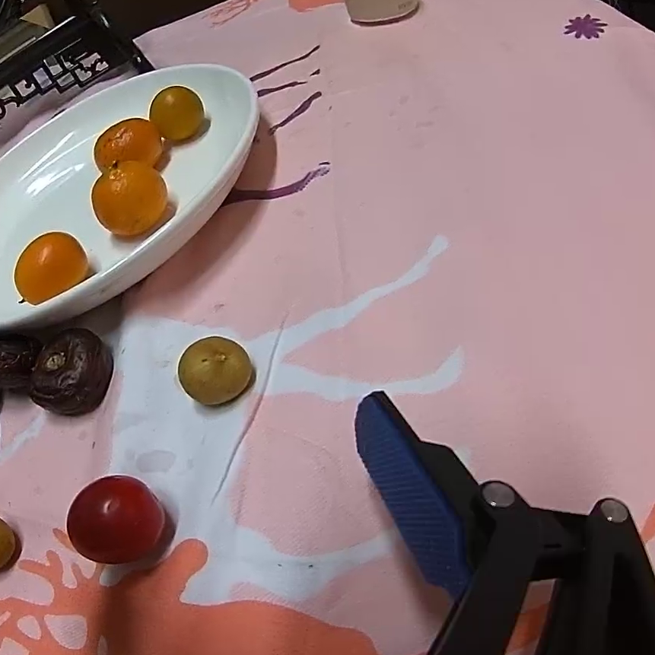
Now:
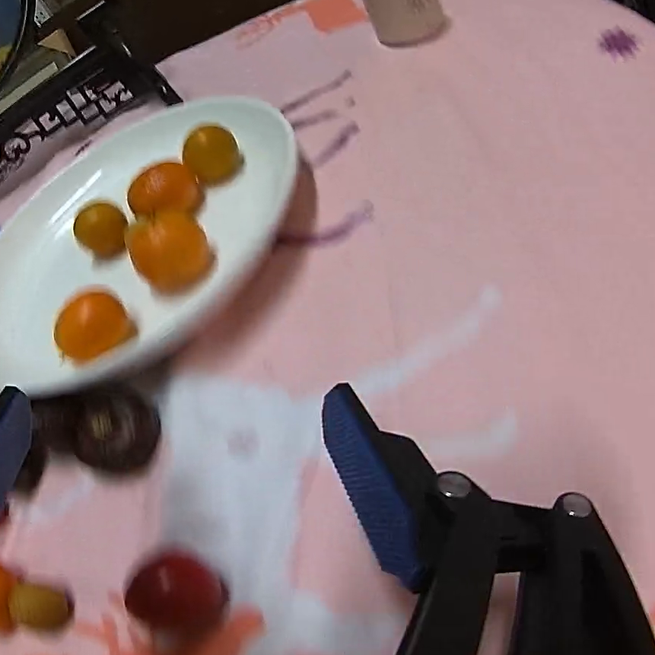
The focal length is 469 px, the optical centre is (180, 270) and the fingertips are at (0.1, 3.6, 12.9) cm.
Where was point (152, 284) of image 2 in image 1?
[112, 230]
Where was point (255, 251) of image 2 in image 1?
[210, 198]
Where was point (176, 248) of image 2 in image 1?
[135, 196]
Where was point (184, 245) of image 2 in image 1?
[144, 193]
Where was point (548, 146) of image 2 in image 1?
[508, 118]
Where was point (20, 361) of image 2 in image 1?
out of view
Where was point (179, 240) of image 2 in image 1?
[140, 189]
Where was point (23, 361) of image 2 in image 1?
out of view
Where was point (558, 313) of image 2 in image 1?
[506, 266]
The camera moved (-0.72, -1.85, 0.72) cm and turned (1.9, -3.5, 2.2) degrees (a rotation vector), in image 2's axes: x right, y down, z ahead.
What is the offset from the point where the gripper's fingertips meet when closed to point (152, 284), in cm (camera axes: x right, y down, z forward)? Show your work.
Match in image 1: (112, 230)
Lens distortion: small
With the camera's turn undone = (112, 230) rotated by (-1.9, 3.5, -2.2) degrees = (140, 248)
Disparity in y = 248 - 284 = -36 px
Pixels from centre = 248 - 270 = -22 px
Depth = (focal length * move down - pixels from centre * move ahead) / disparity = (469 * (-1.85) - (-22) * 0.72) / (-36) = (-867.65 - (-15.84)) / (-36) = -851.81 / (-36) = 23.7 cm
Right of the camera = (x - centre x) * depth / focal length = (152 - 180) * 23.7 / 469 = -1.4 cm
Down from the camera = (y - centre y) * depth / focal length = (284 - 270) * 23.7 / 469 = 0.7 cm
Offset = (right, down, depth) - fingertips = (-1.4, 0.7, 23.7) - (0.1, 3.6, 12.9) = (-1.5, -2.9, 10.8) cm
Is that point where the fingertips would close? no
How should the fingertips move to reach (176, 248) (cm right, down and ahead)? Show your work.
Match in image 1: (135, 196)
Lens distortion: small
With the camera's turn undone = (135, 196) rotated by (-1.9, 3.5, -2.2) degrees = (161, 213)
Disparity in y = 213 - 248 = -35 px
Pixels from centre = 213 - 270 = -57 px
Depth = (focal length * move down - pixels from centre * move ahead) / disparity = (469 * (-1.85) - (-57) * 0.72) / (-35) = (-867.65 - (-41.04)) / (-35) = -826.61 / (-35) = 23.6 cm
Right of the camera = (x - centre x) * depth / focal length = (176 - 180) * 23.6 / 469 = -0.2 cm
Down from the camera = (y - centre y) * depth / focal length = (248 - 270) * 23.6 / 469 = -1.1 cm
Offset = (right, down, depth) - fingertips = (-0.2, -1.1, 23.6) - (0.1, 3.6, 12.9) = (-0.3, -4.7, 10.7) cm
Is that point where the fingertips would close? no
